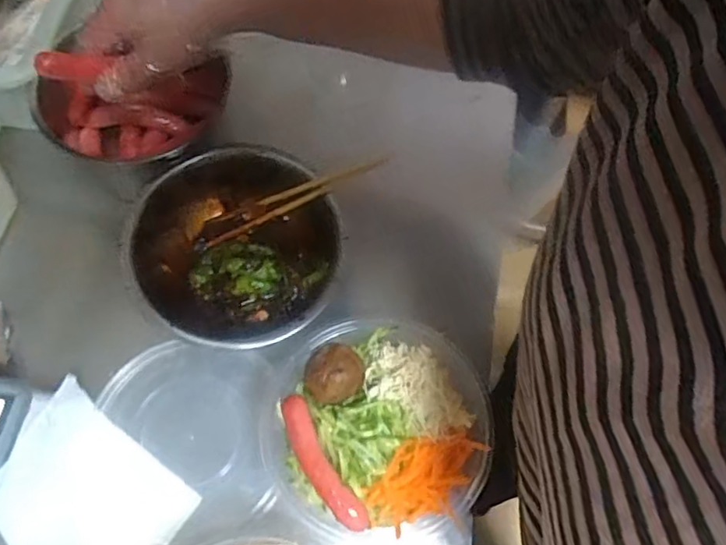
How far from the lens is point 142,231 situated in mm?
527

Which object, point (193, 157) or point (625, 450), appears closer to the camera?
point (625, 450)

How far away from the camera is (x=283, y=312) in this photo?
1.729ft

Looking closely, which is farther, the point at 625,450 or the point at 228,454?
the point at 228,454

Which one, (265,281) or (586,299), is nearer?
(586,299)

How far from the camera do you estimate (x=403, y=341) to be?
47.2cm

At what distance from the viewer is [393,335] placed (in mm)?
470

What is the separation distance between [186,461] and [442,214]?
18.25 inches

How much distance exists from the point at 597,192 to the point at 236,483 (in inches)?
14.12

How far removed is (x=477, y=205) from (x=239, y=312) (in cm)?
41.3

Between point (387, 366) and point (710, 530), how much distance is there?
0.906ft

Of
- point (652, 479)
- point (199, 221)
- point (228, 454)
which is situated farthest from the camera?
point (199, 221)

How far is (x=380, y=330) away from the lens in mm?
467

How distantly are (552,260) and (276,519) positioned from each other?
0.317 meters

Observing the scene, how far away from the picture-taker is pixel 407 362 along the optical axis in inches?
17.95

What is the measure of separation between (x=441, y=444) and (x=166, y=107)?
41.6cm

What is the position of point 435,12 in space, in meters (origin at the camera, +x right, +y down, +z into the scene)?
(0.051, -0.183, 0.419)

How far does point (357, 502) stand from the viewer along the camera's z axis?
42.3 cm

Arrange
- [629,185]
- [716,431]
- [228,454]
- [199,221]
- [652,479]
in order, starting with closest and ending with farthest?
[716,431]
[652,479]
[629,185]
[228,454]
[199,221]

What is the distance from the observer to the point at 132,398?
1.633 ft

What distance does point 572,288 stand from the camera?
0.288m

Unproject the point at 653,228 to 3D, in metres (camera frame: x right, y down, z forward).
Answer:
(0.125, -0.019, 0.254)

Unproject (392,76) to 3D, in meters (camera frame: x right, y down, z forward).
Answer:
(0.029, -0.193, 0.588)
